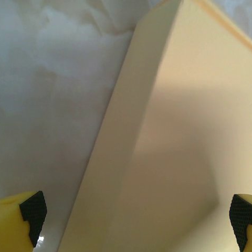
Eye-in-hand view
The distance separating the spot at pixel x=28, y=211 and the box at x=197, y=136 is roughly 8 cm.
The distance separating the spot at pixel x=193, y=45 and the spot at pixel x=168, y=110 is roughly 3 cm.
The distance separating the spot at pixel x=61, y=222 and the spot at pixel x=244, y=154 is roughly 10 cm.
